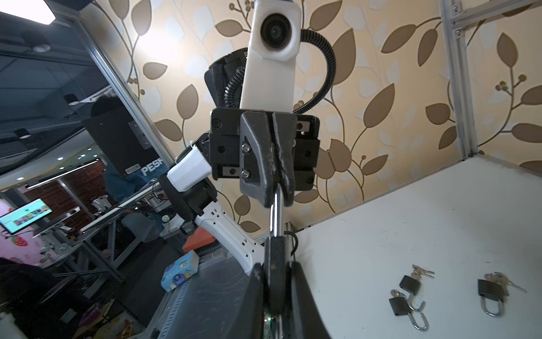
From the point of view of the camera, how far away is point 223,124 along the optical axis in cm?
15.9

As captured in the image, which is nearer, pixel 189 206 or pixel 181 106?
pixel 189 206

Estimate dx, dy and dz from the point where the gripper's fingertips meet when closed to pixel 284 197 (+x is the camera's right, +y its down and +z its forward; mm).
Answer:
(5, -34, 11)

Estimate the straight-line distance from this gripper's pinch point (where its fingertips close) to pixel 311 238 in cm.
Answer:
64.4

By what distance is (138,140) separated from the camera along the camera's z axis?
0.79m

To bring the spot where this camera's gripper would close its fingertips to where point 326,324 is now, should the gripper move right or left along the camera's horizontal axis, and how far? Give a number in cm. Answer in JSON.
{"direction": "right", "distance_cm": 11.5}

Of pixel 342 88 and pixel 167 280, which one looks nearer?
pixel 342 88

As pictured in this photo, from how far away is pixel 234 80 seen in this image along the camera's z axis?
0.722 ft

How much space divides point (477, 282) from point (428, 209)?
0.22 metres

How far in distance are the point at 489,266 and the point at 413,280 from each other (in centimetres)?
14.7

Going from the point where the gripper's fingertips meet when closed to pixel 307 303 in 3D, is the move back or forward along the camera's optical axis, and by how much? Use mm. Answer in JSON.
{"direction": "back", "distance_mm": 24}

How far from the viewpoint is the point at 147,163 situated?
81.2 centimetres

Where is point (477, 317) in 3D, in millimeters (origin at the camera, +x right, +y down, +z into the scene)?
(362, 260, 343)

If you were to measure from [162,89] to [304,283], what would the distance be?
30.09 inches

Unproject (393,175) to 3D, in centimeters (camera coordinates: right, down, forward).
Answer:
(46.3, 3.9, 76.3)

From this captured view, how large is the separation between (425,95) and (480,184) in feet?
1.03

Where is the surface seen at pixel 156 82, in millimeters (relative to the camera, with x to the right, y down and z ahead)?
(-415, -265, 647)

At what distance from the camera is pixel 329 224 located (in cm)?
71.0

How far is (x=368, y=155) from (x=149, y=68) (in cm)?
82.9

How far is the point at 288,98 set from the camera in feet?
0.56

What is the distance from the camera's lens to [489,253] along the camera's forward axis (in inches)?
16.32

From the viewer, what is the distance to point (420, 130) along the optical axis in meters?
0.71

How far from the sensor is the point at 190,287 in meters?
0.76

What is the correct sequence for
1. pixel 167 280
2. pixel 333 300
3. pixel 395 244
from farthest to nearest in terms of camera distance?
pixel 167 280 > pixel 395 244 > pixel 333 300

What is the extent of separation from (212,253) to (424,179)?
0.93 meters

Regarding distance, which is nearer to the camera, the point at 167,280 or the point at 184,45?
the point at 184,45

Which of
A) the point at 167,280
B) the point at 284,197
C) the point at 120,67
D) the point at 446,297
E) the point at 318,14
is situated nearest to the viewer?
the point at 284,197
